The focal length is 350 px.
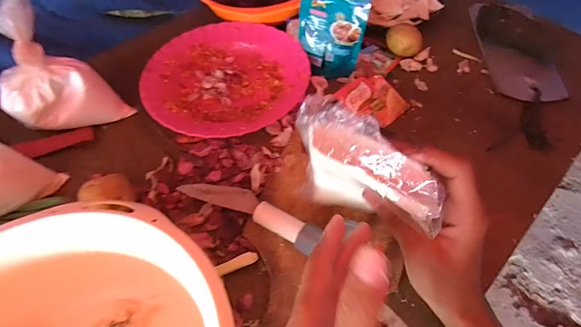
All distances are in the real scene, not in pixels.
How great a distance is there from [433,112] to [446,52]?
133 millimetres

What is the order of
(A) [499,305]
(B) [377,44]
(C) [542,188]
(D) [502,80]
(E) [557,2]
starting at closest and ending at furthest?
(C) [542,188] → (D) [502,80] → (B) [377,44] → (A) [499,305] → (E) [557,2]

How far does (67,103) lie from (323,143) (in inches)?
13.47

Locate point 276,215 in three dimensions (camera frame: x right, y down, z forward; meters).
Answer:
(-0.013, 0.052, 0.347)

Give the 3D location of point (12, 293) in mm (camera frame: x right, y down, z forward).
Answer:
(-232, 109, 310)

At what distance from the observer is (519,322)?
97.9cm

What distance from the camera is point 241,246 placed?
0.359 metres

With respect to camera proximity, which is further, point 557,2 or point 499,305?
point 557,2

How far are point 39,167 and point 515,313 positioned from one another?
3.958ft

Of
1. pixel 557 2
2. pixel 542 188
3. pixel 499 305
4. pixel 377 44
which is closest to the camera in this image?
pixel 542 188

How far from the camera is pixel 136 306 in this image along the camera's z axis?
33.4 cm

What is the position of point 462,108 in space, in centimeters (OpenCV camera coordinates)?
(23.8, -7.7, 46.0)

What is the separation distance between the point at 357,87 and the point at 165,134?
0.841 ft

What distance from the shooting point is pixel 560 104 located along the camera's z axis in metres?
0.456

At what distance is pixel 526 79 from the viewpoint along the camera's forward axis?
0.484 meters

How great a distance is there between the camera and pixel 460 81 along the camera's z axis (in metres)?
0.491

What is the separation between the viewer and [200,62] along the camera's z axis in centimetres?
52.0

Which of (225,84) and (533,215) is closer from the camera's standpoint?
(533,215)

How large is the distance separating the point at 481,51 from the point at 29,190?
62.4cm

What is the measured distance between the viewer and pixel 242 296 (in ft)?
1.106

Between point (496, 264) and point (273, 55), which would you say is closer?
point (496, 264)

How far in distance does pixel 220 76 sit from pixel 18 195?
265 millimetres

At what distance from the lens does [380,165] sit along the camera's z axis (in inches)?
8.80
